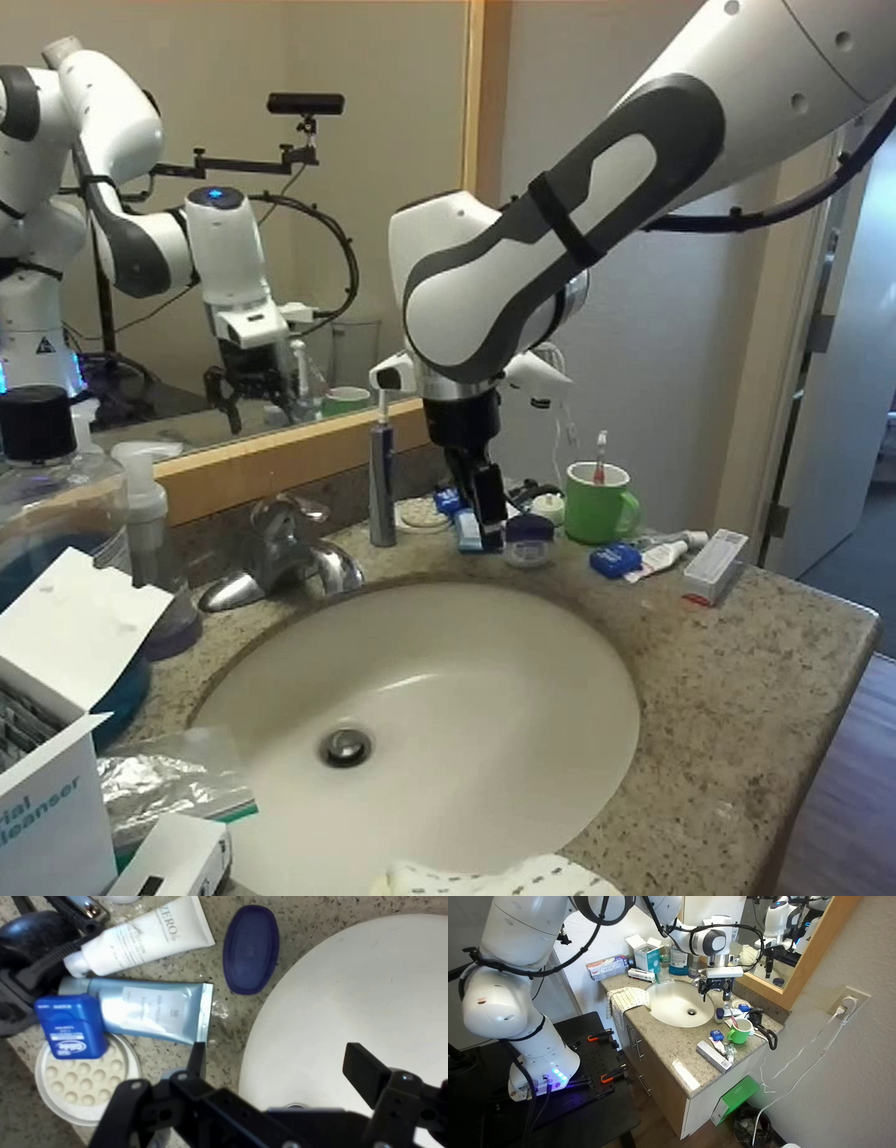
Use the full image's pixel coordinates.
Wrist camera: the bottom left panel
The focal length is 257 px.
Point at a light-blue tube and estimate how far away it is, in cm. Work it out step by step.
Pixel: (151, 1009)
Opposite edges: (133, 1035), (136, 980)
Span in pixels = √((136 - 133)² + (1035 - 980)²) = 55 px
Physical span ≈ 4.5 cm
Distance from the camera = focal length · physical span / span in pixels = 257 · 4.5 / 55 = 21.0 cm
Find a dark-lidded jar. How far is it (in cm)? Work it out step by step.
Pixel: (250, 950)
Opposite edges: (222, 948), (279, 951)
Span in pixels = √((279 - 222)² + (951 - 948)²) = 57 px
Physical span ≈ 3.5 cm
Distance from the camera = focal length · physical span / span in pixels = 257 · 3.5 / 57 = 15.8 cm
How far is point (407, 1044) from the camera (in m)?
0.227
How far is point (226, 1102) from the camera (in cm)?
9.1
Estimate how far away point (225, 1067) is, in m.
0.225
